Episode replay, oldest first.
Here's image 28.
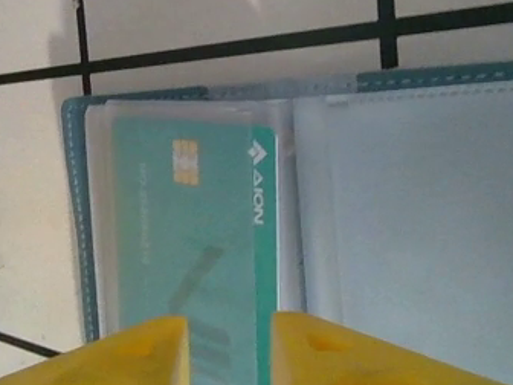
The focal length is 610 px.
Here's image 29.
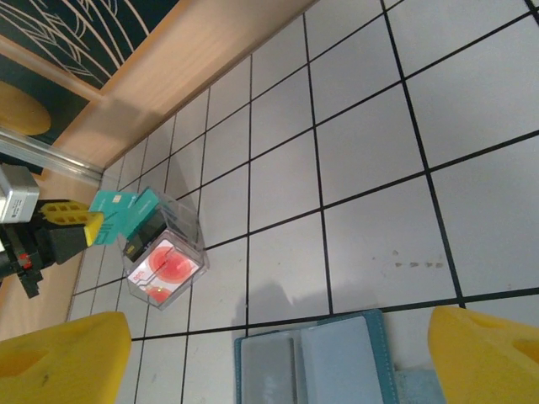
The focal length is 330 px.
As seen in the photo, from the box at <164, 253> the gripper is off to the right.
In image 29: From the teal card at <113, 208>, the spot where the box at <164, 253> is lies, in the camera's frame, 6 centimeters right, 5 centimeters down and 1 centimeter back.
